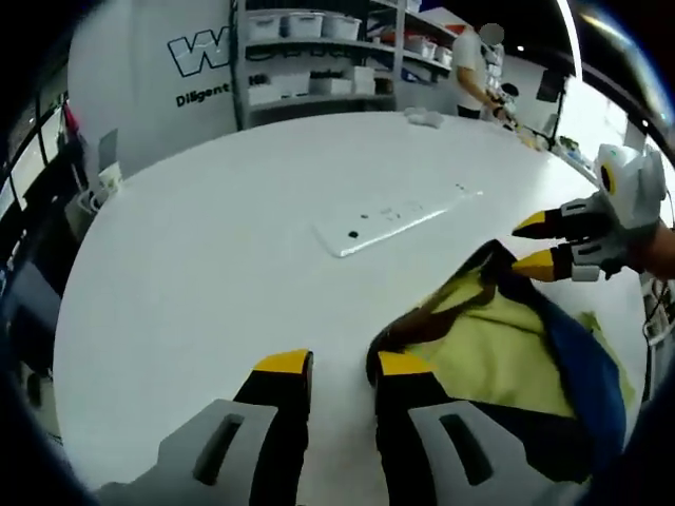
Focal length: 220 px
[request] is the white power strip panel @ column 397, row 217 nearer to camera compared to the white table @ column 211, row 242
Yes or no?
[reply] No.
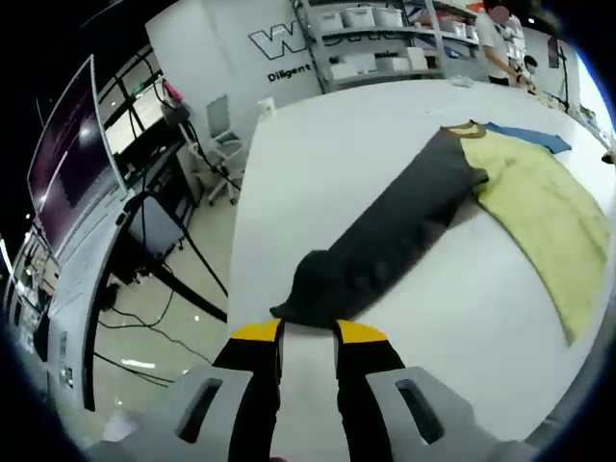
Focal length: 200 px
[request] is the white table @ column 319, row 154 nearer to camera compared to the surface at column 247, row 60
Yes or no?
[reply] Yes.
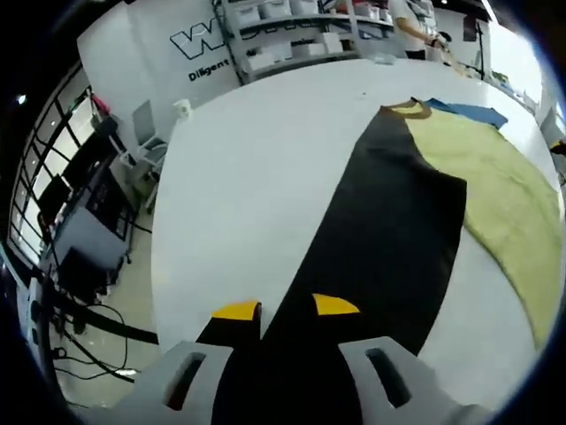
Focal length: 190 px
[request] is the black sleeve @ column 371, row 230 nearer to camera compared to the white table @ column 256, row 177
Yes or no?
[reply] Yes.
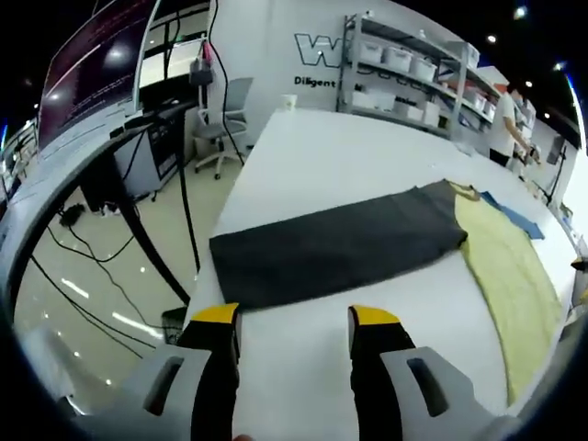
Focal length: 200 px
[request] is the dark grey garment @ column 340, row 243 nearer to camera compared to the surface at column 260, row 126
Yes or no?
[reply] Yes.
